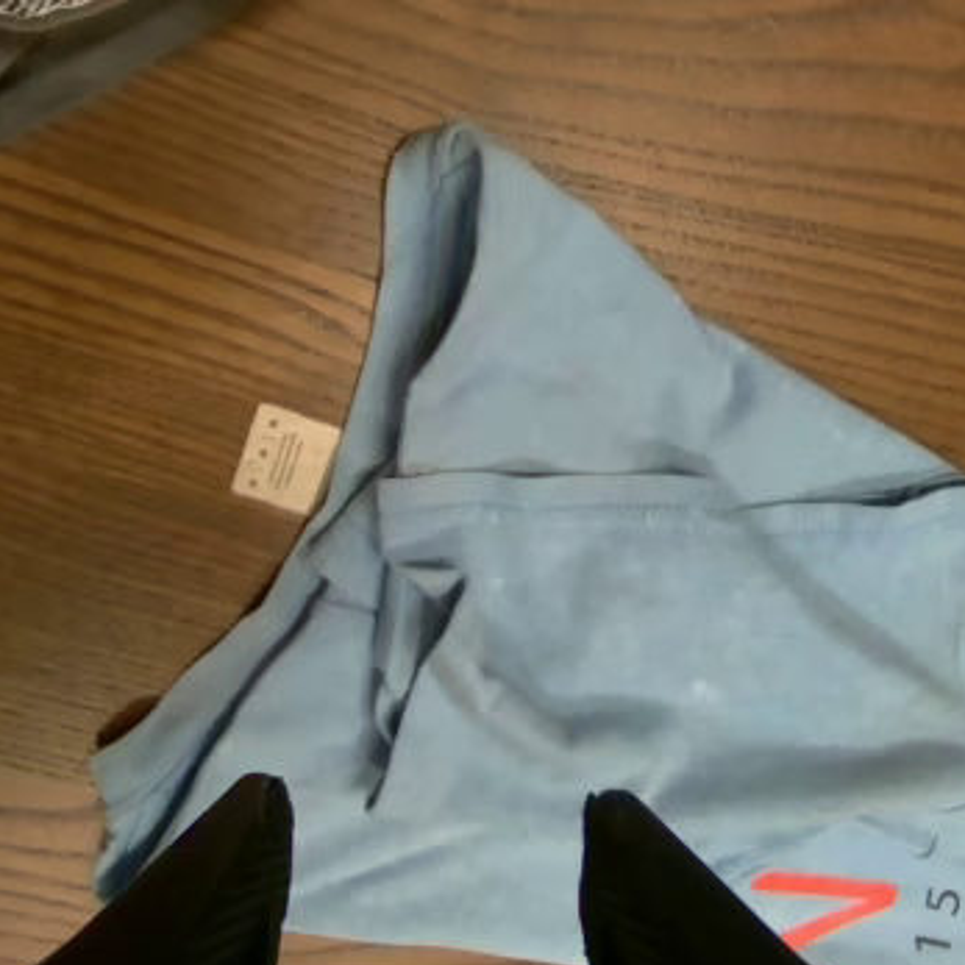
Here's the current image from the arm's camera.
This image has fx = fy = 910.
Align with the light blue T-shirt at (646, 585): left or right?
Right, that's it.
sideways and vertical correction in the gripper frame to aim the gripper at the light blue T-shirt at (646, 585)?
Move the gripper 6.2 centimeters to the right and 7.2 centimeters down.
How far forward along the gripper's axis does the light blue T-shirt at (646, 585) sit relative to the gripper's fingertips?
Close to 16.6 centimeters.
